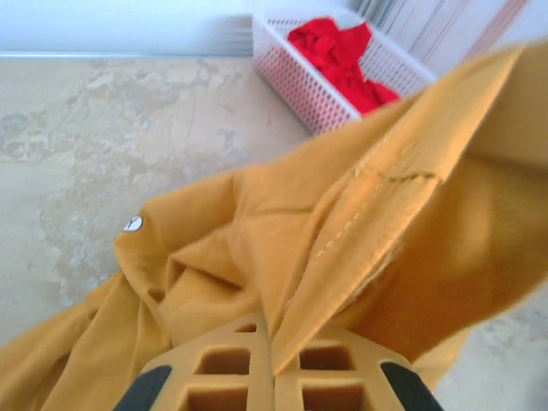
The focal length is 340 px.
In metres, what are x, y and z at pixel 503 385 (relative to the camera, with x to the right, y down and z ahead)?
(0.253, 0.197, 0.358)

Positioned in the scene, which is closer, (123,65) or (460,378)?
(460,378)

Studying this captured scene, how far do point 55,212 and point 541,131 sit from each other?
379mm

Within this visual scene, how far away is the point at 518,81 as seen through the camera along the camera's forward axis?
75 mm

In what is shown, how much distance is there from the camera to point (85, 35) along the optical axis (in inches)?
21.80

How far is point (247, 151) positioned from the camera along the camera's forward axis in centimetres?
47.4

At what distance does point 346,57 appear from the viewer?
64.3cm

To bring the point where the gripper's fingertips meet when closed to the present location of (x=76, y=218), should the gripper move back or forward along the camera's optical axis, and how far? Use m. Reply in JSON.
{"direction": "forward", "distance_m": 0.241}

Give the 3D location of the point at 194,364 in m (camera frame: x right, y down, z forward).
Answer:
(-0.015, 0.032, 0.065)

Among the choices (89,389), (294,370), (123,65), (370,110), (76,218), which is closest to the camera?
(294,370)

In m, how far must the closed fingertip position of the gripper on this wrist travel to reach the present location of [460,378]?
0.35

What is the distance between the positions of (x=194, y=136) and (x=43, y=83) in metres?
0.21

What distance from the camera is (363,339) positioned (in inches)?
2.89

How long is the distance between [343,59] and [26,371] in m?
0.65

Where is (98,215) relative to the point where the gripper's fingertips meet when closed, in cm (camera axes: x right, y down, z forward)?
(-17.9, -2.2, 25.0)

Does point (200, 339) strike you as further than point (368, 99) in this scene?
No

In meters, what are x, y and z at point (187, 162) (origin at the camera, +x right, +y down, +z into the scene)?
(-0.106, -0.053, 0.428)

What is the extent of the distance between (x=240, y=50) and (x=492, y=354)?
0.69 meters

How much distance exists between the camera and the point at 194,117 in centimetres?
48.6

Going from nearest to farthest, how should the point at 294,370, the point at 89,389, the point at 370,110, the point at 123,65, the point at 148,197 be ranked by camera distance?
the point at 294,370, the point at 89,389, the point at 148,197, the point at 123,65, the point at 370,110

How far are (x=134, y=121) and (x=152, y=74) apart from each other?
0.398 feet

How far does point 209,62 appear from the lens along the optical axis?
0.59m

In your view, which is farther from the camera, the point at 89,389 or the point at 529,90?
the point at 89,389

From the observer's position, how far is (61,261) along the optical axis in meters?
0.30

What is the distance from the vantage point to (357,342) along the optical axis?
0.07 m

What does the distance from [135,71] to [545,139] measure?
1.814 feet

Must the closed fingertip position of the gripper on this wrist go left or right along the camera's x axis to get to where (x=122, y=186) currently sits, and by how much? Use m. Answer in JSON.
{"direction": "left", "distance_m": 0.169}
